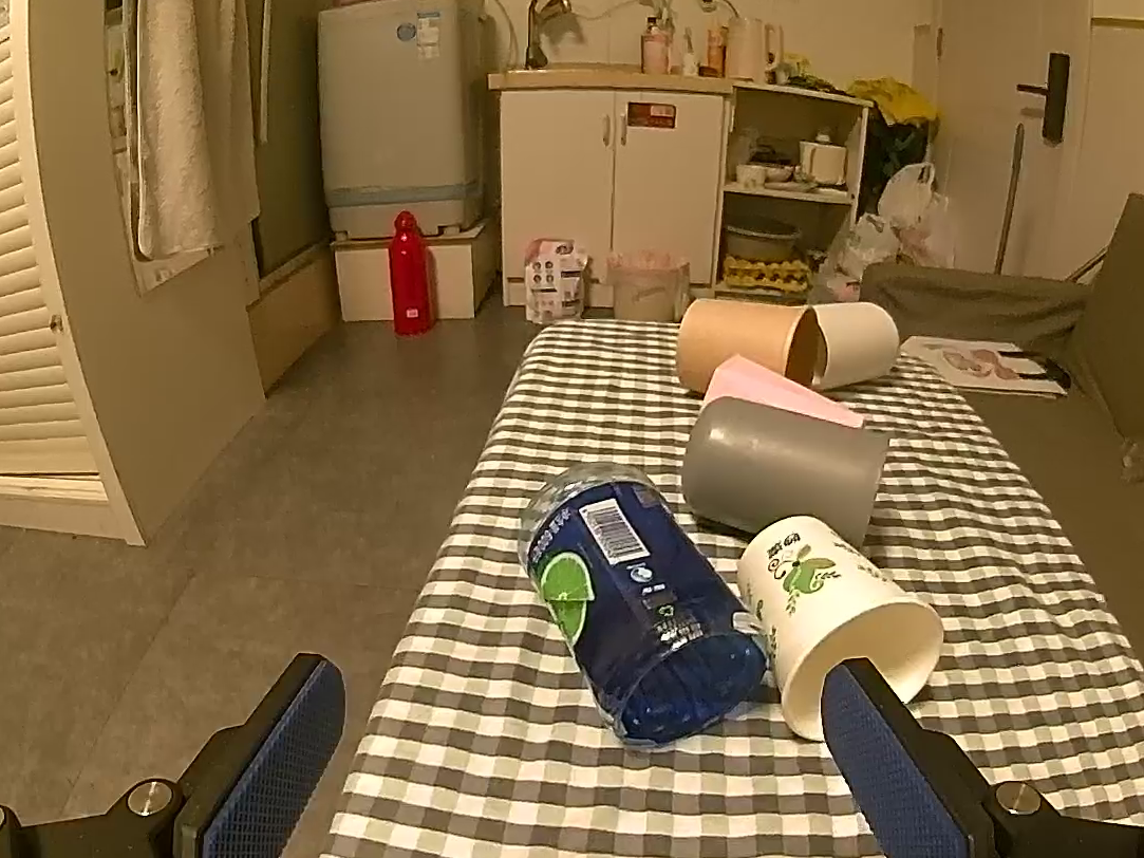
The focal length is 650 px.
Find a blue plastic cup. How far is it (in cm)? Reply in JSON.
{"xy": [638, 598], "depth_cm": 22.5}
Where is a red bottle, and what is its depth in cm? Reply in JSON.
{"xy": [411, 276], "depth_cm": 188.6}
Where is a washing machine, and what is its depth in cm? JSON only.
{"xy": [395, 101], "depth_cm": 166.2}
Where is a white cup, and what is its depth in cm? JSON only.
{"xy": [860, 344], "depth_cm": 48.7}
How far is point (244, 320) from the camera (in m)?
1.443
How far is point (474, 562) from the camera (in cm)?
33.3
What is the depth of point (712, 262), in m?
2.035
